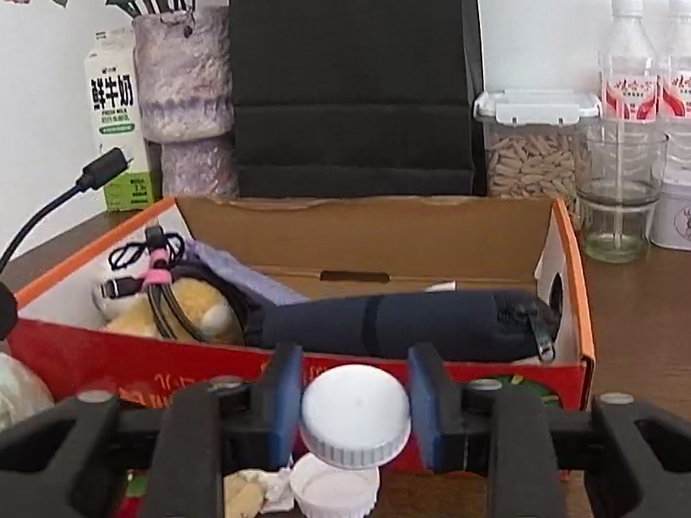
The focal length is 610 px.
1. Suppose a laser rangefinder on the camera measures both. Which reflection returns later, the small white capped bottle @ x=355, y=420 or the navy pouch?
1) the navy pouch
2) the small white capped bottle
1
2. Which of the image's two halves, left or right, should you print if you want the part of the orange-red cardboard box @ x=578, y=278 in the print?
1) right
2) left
1
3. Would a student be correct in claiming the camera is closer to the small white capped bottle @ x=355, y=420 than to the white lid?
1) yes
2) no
1
